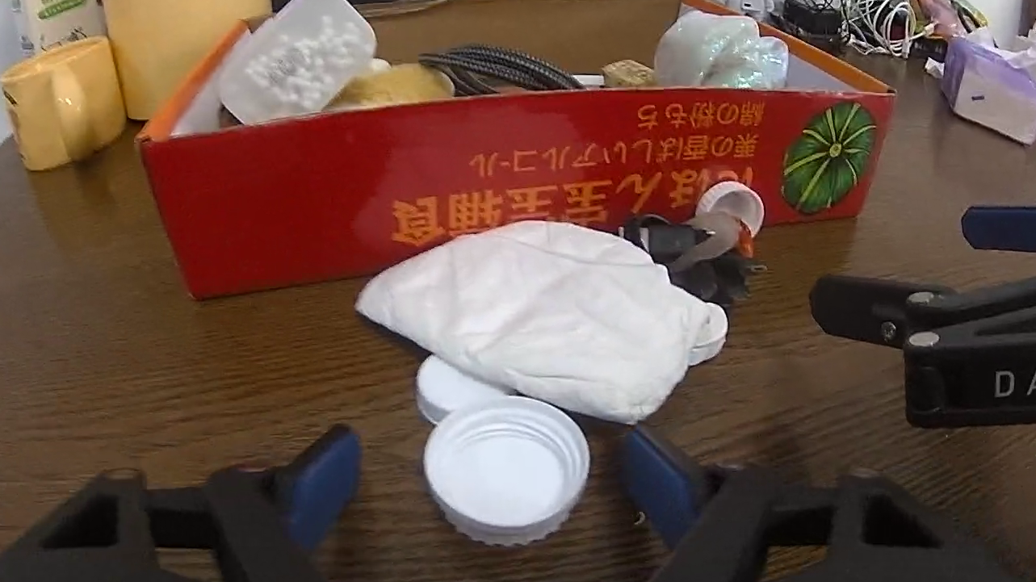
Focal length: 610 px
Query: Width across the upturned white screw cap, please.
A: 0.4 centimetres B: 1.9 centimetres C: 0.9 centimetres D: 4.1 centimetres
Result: D: 4.1 centimetres
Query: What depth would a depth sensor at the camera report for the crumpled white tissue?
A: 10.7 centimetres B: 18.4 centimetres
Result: B: 18.4 centimetres
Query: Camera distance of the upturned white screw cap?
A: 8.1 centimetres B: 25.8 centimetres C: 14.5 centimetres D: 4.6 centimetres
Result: C: 14.5 centimetres
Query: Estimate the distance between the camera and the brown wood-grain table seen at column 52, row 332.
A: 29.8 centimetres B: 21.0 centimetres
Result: B: 21.0 centimetres
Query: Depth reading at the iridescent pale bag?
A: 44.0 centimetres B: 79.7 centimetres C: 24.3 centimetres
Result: C: 24.3 centimetres
